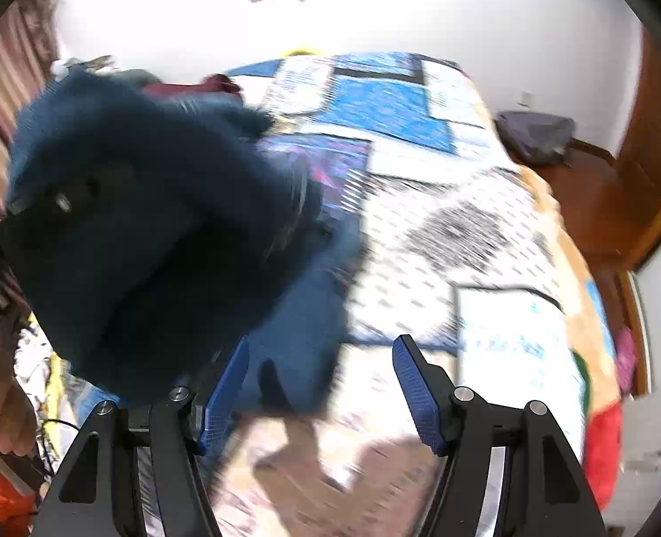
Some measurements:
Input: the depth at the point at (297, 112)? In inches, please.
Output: Maybe 20.2 inches.
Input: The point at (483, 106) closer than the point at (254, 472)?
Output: no
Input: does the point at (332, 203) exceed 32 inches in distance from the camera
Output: no
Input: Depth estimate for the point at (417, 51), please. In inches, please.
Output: It's 39.5 inches away.
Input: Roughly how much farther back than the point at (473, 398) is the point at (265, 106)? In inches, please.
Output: Around 19.4 inches, I think.
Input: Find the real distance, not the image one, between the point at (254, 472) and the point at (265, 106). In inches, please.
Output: Best guess: 26.9 inches.
